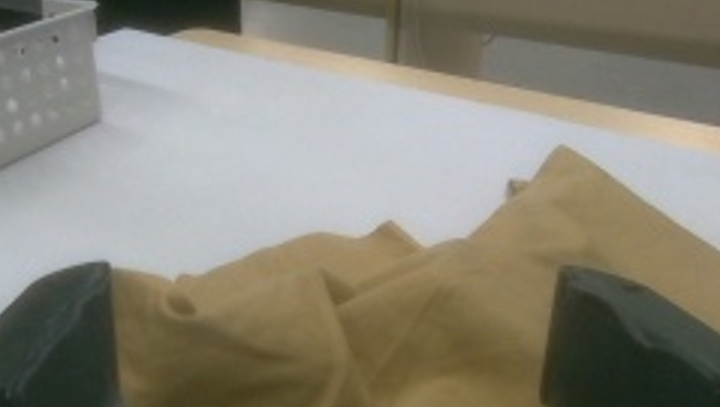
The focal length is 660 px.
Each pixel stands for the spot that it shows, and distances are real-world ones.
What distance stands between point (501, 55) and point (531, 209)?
63.27 inches

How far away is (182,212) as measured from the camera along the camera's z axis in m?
0.37

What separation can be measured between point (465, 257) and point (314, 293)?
0.183 feet

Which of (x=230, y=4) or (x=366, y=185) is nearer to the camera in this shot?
(x=366, y=185)

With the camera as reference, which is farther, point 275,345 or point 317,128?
point 317,128

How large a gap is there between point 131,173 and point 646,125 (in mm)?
383

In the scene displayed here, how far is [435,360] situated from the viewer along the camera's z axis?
18.6 centimetres

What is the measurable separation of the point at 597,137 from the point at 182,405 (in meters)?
0.38

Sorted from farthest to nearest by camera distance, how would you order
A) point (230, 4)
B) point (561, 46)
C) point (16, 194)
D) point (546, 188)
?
1. point (561, 46)
2. point (230, 4)
3. point (16, 194)
4. point (546, 188)

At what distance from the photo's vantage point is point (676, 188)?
1.322ft

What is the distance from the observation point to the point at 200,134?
1.503 feet

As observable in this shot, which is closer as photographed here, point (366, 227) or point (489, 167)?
point (366, 227)

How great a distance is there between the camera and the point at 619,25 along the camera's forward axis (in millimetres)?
1695

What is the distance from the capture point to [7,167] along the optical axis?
0.41 metres

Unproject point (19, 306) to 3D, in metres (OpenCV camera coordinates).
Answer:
(-0.044, 0.013, 0.079)

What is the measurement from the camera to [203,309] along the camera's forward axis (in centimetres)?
14.9

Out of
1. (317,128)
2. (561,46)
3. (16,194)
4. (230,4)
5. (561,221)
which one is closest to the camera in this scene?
(561,221)

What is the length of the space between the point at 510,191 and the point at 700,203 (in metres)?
0.10

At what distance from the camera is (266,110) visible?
0.49m

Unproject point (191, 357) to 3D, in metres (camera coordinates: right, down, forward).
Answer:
(-0.039, 0.035, 0.145)

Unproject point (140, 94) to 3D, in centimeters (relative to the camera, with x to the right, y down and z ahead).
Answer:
(-17.9, -8.8, 52.1)

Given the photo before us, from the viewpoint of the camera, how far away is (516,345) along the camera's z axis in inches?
7.19

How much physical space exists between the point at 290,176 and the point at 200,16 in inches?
37.48
